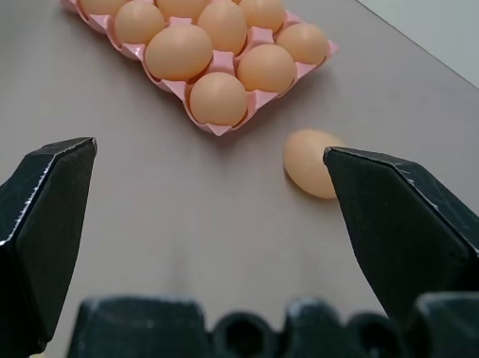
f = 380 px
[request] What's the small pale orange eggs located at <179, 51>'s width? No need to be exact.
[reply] It measures about 5 centimetres.
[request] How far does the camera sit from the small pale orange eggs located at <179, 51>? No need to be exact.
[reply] The camera is 25 centimetres from the small pale orange eggs located at <179, 51>.
